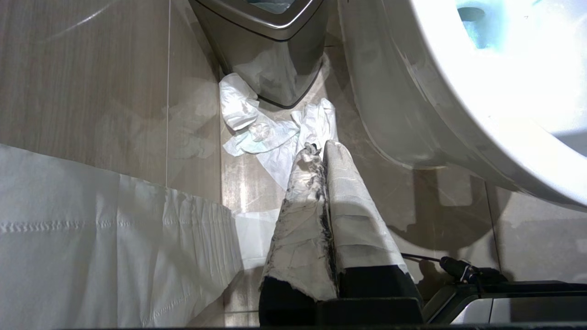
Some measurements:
How far does the camera sit from pixel (x=354, y=125)? Tell me briefly.
27.5 inches from the camera.

Estimate how far pixel (x=563, y=170) lies from pixel (x=354, y=125) in the physical scene. Tell me briefly.
Around 20.0 inches.

In terms of distance to the camera, which is greater: pixel (x=109, y=117) or pixel (x=181, y=151)? Tell me briefly.
Pixel (x=181, y=151) is further away.

Find the real distance, not the image one, between pixel (x=386, y=185) and pixel (x=434, y=26). Tell me briefly.
Around 19.0 inches, point to point.

How far are pixel (x=181, y=151) and pixel (x=429, y=257) from each other? Tell me briefly.
approx 21.7 inches

Need the closer of pixel (x=434, y=26) and pixel (x=386, y=185) to the camera. Tell me briefly.
Pixel (x=434, y=26), by the look of it.

